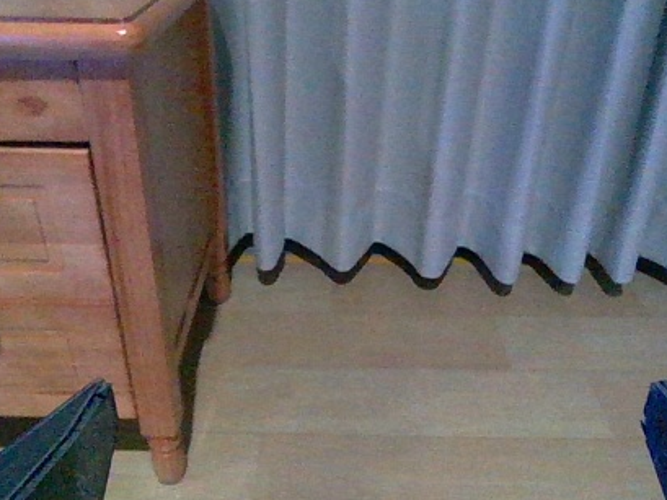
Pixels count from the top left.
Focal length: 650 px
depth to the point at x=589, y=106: 94.7 cm
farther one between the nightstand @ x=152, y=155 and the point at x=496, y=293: the point at x=496, y=293
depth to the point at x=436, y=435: 81.3 cm
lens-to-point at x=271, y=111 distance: 92.8 cm
